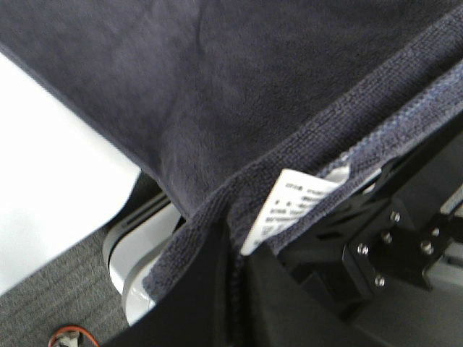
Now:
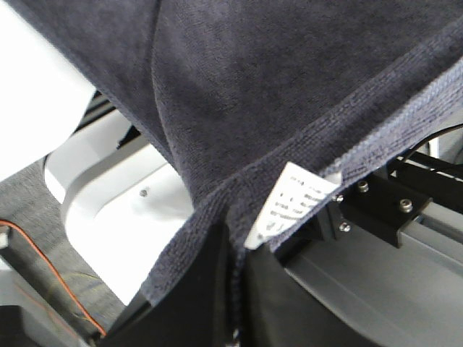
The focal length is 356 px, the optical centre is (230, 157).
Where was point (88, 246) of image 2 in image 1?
hidden
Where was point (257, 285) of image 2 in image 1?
on the gripper
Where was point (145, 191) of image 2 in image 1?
hidden
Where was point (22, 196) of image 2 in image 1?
[91, 300]
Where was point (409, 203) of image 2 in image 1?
[429, 244]
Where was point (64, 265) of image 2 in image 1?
out of view
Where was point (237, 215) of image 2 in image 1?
moved
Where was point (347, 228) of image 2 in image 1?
[382, 282]
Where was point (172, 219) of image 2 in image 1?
hidden
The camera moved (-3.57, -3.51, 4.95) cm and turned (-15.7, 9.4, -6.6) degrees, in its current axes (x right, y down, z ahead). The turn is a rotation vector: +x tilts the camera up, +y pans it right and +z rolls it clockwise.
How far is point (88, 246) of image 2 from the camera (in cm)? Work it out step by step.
Same point in image 1: hidden, so can't triangulate
Depth ≈ 47.5 cm
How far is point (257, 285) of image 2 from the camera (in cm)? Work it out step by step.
Same point in image 1: it moves with the camera, so can't triangulate
Depth ≈ 8.1 cm
